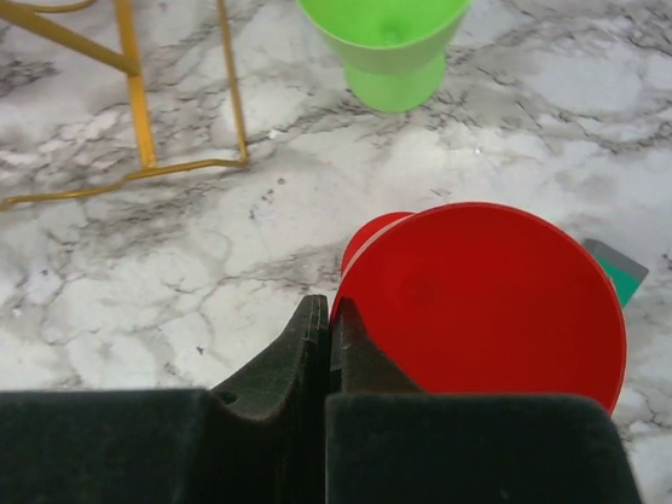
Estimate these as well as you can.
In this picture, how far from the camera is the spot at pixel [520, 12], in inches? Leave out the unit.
13.1
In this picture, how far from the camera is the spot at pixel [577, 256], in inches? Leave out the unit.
5.7
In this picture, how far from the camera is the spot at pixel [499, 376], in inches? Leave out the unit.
6.5
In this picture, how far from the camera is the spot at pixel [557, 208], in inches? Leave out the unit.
13.6
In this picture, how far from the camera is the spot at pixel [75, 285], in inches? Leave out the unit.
16.2
